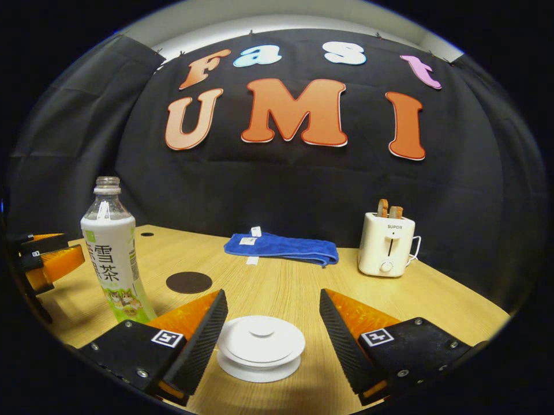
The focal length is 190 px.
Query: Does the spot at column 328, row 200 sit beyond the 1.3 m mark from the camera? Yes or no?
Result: No.
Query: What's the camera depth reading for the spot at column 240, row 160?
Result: 0.692 m.
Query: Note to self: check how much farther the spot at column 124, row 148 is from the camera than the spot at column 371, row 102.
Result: 0.096 m.
